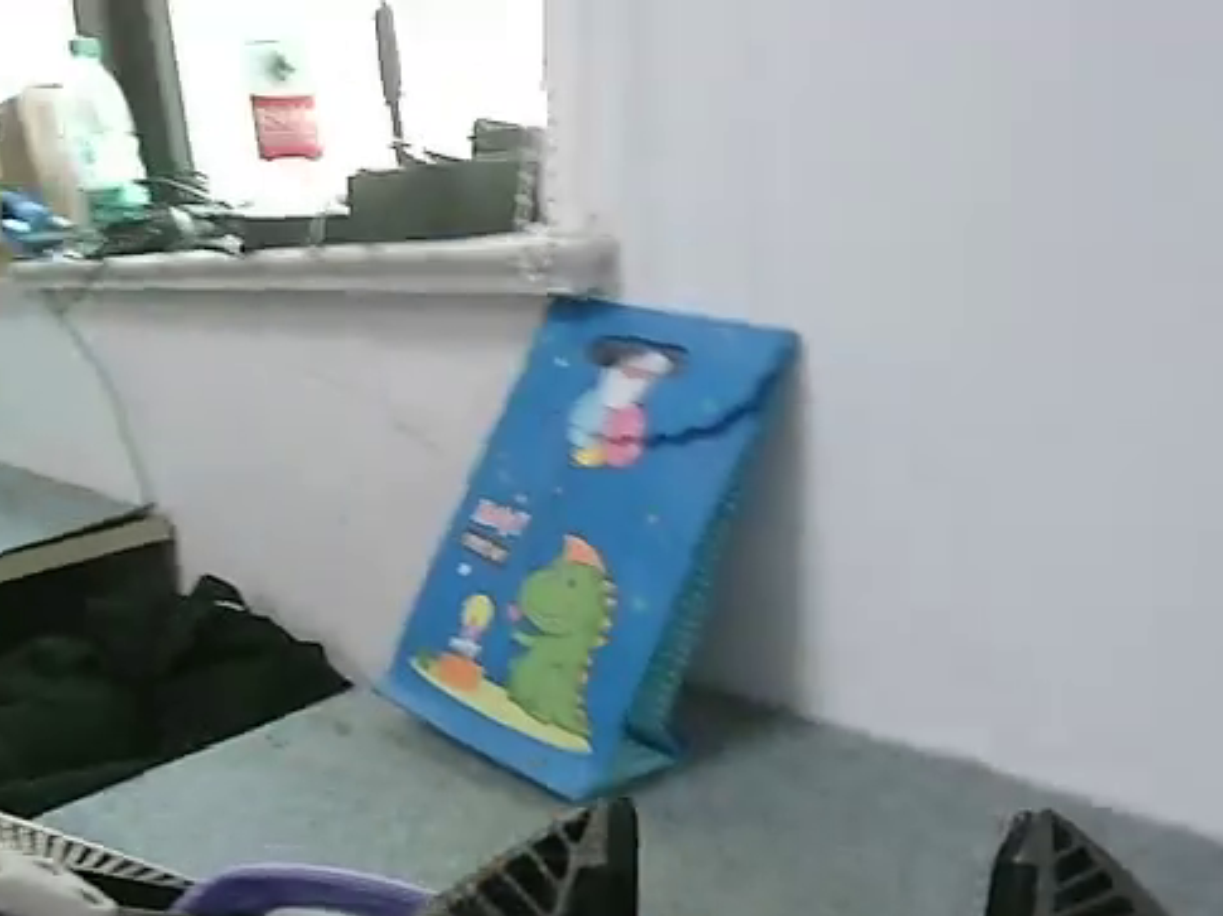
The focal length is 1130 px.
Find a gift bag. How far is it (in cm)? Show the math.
Location: (586, 541)
Endpoints: (512, 768), (654, 310)
Apparent size = √((654 - 512)² + (768 - 310)²) = 480 px
Physical size ≈ 26.6 cm
Depth = focal length × physical size / apparent size = 1130 × 26.6 / 480 = 62.6 cm
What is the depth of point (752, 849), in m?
0.526
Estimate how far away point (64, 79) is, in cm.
153.1
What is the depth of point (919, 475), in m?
0.558
